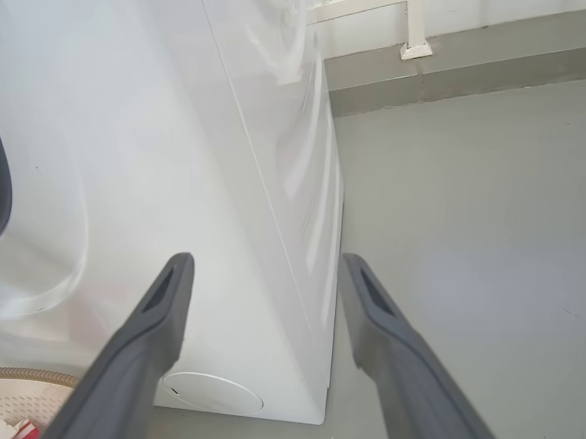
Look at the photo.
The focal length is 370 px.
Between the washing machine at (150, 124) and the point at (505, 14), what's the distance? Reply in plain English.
I get 932 millimetres.
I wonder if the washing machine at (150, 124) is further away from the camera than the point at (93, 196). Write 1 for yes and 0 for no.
0
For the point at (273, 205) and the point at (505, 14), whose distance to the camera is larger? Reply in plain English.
The more distant is the point at (505, 14).
